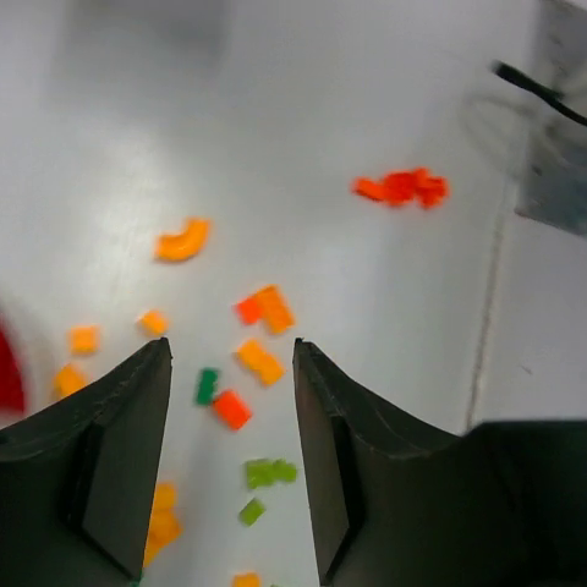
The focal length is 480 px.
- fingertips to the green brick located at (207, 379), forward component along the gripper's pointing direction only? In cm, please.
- Roughly 7.7 cm.
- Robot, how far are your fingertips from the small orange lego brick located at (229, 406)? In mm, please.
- Approximately 170 mm.
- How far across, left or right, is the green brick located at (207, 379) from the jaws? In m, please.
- Around 0.022 m to the left.
